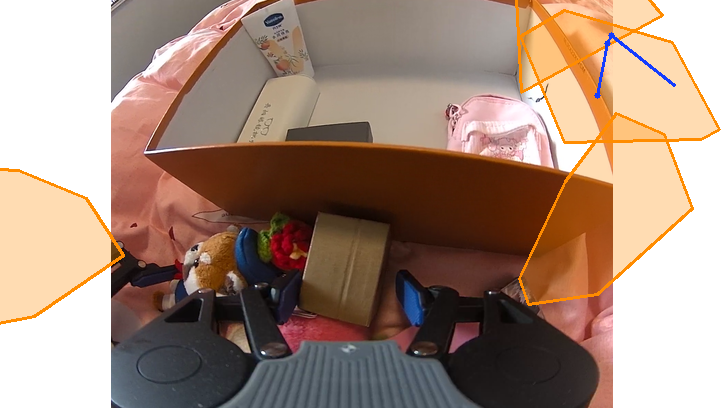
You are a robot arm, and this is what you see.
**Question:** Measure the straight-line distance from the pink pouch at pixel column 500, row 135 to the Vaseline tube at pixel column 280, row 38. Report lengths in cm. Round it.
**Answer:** 24

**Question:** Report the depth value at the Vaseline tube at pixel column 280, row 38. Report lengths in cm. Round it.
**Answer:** 23

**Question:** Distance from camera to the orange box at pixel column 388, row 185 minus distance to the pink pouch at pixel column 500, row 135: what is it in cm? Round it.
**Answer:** -5

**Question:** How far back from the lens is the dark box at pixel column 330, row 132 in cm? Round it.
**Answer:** 21

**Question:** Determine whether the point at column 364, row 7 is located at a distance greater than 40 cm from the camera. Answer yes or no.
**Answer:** No

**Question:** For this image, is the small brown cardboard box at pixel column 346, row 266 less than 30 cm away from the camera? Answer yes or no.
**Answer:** Yes

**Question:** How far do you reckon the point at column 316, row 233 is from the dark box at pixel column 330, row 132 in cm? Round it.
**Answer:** 10

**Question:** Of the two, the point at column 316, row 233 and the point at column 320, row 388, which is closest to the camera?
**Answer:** point at column 320, row 388

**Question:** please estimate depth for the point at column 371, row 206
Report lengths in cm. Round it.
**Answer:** 14

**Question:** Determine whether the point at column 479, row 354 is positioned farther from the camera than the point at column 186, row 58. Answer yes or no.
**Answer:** No

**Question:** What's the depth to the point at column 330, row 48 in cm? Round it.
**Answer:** 27

